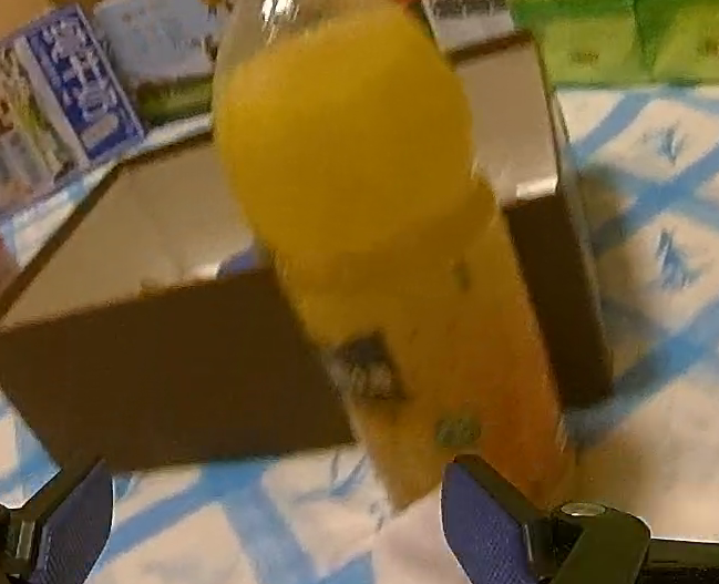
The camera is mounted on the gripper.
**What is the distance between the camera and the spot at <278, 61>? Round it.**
Roughly 26 cm.

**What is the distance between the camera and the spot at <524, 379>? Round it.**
Roughly 31 cm.

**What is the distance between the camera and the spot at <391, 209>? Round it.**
Roughly 26 cm.

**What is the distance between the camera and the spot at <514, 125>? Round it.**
Roughly 57 cm.

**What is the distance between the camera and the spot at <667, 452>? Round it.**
Roughly 35 cm.

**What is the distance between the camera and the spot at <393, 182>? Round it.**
Roughly 26 cm.

